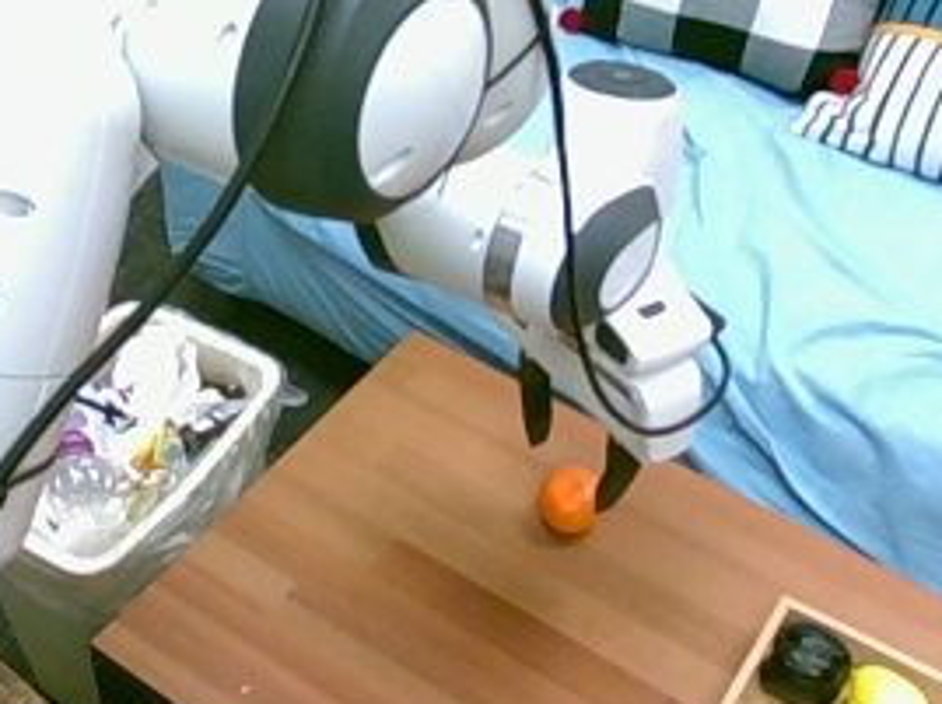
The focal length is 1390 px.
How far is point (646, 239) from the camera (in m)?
0.842
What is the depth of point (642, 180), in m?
0.849
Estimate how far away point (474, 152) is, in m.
0.658
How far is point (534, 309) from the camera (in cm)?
84.1
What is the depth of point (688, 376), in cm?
92.8
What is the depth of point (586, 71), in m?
0.864
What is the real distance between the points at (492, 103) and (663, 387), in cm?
36.0
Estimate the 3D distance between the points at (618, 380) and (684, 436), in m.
0.059
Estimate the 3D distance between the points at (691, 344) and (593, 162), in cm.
15.9
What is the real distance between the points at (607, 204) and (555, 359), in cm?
22.4
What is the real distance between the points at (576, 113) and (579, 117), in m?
0.004
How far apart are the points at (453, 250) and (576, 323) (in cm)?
8.7
